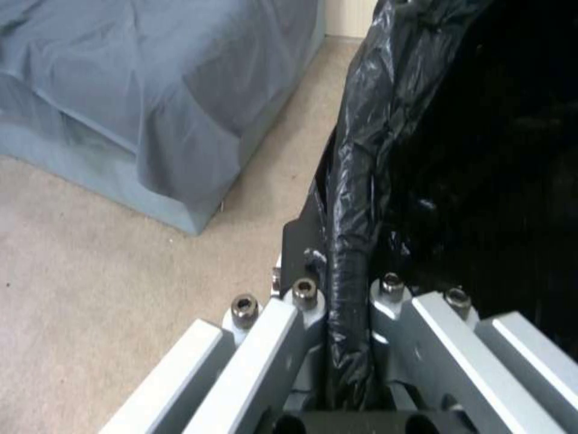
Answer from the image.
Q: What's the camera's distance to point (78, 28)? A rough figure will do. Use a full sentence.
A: Point (78, 28) appears at a camera distance of 0.57 meters.
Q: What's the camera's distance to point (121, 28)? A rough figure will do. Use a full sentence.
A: Point (121, 28) appears at a camera distance of 0.54 meters.
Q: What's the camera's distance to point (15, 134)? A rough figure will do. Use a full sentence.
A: Point (15, 134) appears at a camera distance of 0.80 meters.
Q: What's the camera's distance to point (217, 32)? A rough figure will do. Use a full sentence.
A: Point (217, 32) appears at a camera distance of 0.52 meters.
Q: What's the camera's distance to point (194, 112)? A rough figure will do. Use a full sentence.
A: Point (194, 112) appears at a camera distance of 0.47 meters.
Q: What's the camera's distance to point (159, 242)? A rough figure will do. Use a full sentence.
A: Point (159, 242) appears at a camera distance of 0.66 meters.
